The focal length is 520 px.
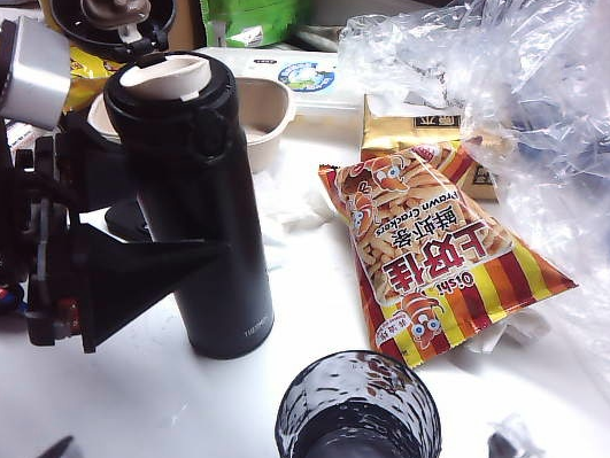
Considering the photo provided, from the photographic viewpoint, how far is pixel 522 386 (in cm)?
35.2

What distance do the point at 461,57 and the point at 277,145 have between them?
0.184 metres

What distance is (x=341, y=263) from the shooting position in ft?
1.429

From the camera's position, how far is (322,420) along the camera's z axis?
12.04 inches

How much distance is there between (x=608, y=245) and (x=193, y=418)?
0.953 ft

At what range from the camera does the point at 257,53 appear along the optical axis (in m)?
0.620

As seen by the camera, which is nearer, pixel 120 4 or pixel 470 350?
pixel 120 4

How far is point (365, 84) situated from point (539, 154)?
21.1 centimetres

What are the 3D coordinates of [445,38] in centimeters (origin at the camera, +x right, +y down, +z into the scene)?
(12.0, -16.3, 44.3)

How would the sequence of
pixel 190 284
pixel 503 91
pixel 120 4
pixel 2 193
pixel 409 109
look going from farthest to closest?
pixel 409 109, pixel 503 91, pixel 190 284, pixel 120 4, pixel 2 193

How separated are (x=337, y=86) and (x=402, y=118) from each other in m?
0.114

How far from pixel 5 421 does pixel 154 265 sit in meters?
0.184

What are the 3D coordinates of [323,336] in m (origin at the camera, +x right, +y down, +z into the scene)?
(0.014, 0.080, 0.388)

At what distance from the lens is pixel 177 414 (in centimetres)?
35.2

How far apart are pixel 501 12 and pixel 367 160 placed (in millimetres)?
159

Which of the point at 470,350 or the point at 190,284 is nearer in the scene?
the point at 190,284

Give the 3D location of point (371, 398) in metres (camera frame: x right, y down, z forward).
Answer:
(0.038, 0.096, 0.293)

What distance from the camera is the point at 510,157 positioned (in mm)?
359

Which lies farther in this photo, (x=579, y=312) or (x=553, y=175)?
(x=579, y=312)

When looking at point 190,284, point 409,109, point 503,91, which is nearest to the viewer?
point 190,284

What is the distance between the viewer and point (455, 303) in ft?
1.158

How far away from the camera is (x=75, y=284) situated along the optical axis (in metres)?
0.241

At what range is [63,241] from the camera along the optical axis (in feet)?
0.814
